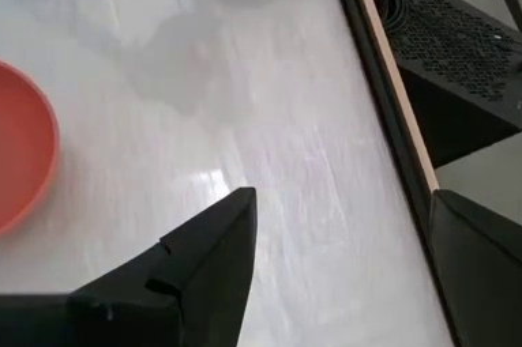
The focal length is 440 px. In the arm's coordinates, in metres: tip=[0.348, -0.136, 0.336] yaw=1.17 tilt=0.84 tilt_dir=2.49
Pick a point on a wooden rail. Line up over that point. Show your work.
Wooden rail: at (398, 89)
Where the gripper would land: (212, 302)
Gap right in the image ≈ 0.183 m
Gap up in the image ≈ 0.229 m
Image right, in the arm's axes = (cos(yaw), sin(yaw)) = (cos(1.17), sin(1.17)) = (0.390, 0.921)
Image up, in the arm's axes = (-sin(yaw), cos(yaw)) = (-0.921, 0.390)
Move = gap right × image right + gap up × image up = 0.183 × (0.390, 0.921) + 0.229 × (-0.921, 0.390) = (-0.140, 0.258) m
Goal = tip + move = (0.348, -0.136) + (-0.140, 0.258) = (0.208, 0.122) m
Distance to move = √((-0.140)² + 0.258²) = 0.294 m
Lined up before moving (within 0.02 m)? 0.294 ≥ 0.02, so no
